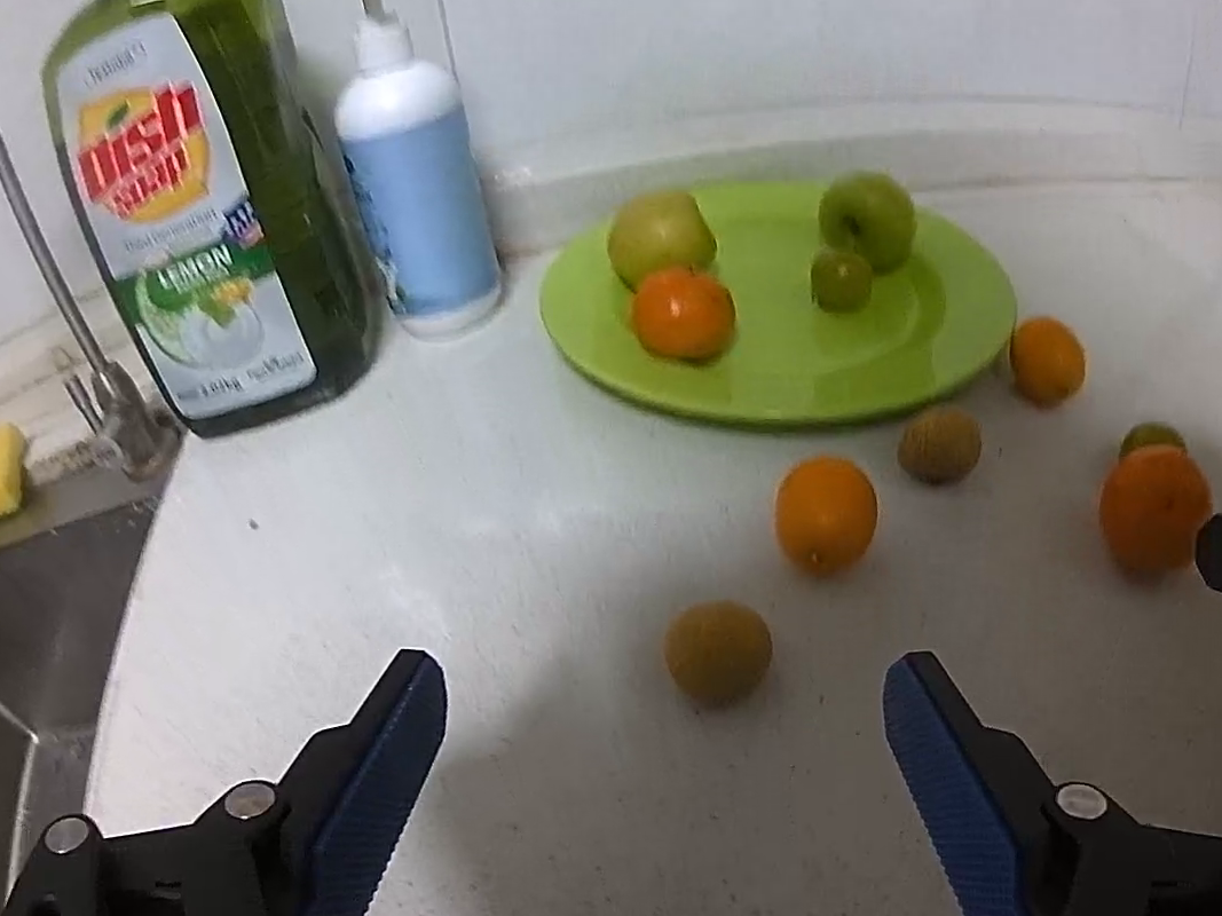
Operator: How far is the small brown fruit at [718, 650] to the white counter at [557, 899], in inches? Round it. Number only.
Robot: 3
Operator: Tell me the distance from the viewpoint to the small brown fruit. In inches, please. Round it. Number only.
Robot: 7
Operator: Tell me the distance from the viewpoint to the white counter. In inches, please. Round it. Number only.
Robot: 6
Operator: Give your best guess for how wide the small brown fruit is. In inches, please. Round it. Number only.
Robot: 1
